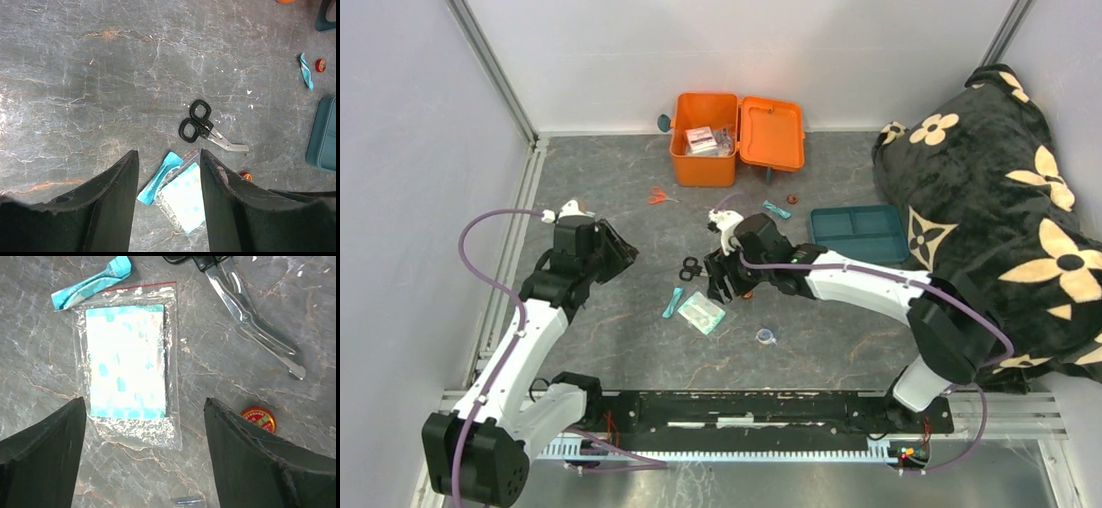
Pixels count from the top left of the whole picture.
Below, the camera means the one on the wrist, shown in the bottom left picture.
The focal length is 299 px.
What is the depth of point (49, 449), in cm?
9.3
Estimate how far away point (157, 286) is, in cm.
22.7
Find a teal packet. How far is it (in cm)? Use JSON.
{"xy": [91, 284], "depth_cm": 23.2}
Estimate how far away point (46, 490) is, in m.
0.090
